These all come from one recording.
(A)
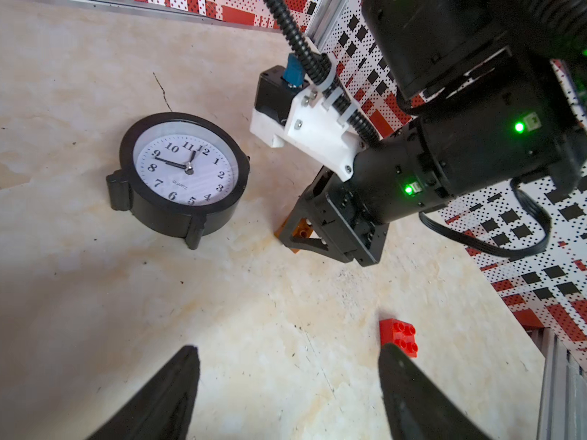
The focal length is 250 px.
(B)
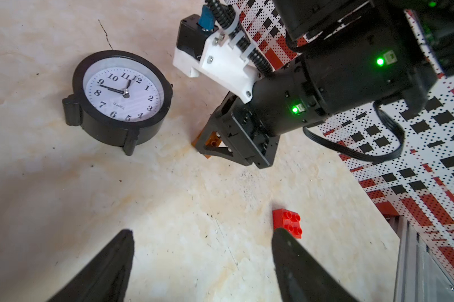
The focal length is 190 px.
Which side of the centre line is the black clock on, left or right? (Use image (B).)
Left

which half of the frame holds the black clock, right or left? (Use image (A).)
Left

